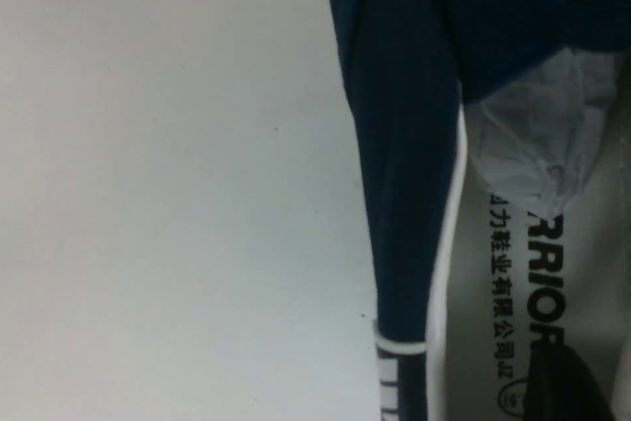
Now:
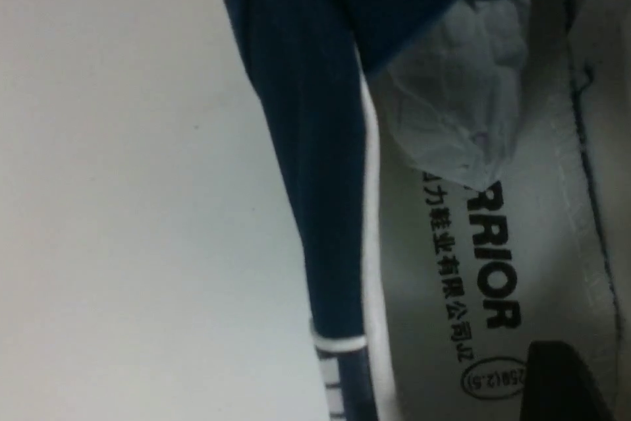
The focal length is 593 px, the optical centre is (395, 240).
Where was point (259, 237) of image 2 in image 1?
[320, 228]
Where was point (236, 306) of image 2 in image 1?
[289, 294]
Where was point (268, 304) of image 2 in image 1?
[320, 295]
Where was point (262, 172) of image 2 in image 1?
[333, 165]
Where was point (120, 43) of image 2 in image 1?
[213, 24]
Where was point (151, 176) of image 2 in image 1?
[225, 156]
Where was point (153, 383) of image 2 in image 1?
[196, 359]
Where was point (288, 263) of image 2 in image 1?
[345, 257]
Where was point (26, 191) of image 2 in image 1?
[99, 156]
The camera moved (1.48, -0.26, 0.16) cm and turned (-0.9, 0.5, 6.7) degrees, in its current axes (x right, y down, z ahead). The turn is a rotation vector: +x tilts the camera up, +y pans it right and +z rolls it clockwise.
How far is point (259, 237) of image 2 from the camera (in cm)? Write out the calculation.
In image 1: (320, 228)
Lens distortion: small
Corrected for the turn = (320, 228) rotated by (0.9, -0.5, -6.7) degrees = (313, 228)
Parallax in x = 313 − 259 = 54 px
Pixels from centre = 313 − 395 = -82 px
Depth = (focal length × move right − pixels from centre × move ahead) ÷ parallax = (593 × 1.48 − (-82) × 0.16) ÷ 54 = (877.64 − (-13.12)) ÷ 54 = 890.76 ÷ 54 = 16.5 cm
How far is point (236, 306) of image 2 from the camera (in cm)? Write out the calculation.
In image 1: (289, 294)
Lens distortion: small
Corrected for the turn = (289, 294) rotated by (0.9, -0.5, -6.7) degrees = (290, 297)
Parallax in x = 290 − 236 = 54 px
Pixels from centre = 290 − 395 = -105 px
Depth = (focal length × move right − pixels from centre × move ahead) ÷ parallax = (593 × 1.48 − (-105) × 0.16) ÷ 54 = (877.64 − (-16.8)) ÷ 54 = 894.44 ÷ 54 = 16.6 cm
